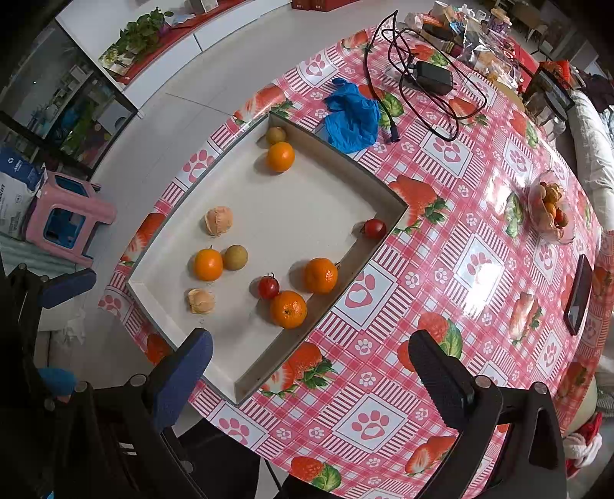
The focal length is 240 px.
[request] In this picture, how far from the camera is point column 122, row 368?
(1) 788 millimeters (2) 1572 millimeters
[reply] (1) 788 millimeters
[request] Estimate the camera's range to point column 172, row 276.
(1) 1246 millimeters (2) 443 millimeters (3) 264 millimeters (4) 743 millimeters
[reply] (3) 264 millimeters
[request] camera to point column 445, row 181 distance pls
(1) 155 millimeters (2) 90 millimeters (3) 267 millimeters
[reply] (3) 267 millimeters
